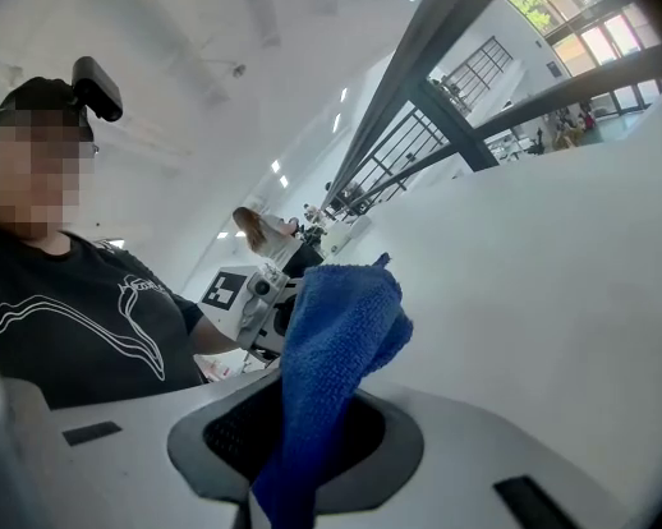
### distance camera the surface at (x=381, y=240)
49.1 centimeters.

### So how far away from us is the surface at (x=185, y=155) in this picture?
269.3 centimeters.

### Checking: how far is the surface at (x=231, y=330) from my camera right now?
19.8 centimeters.

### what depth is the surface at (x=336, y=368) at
8.0 centimeters.

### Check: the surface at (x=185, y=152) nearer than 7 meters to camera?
Yep.

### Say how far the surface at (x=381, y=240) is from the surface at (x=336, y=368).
44.2 centimeters.

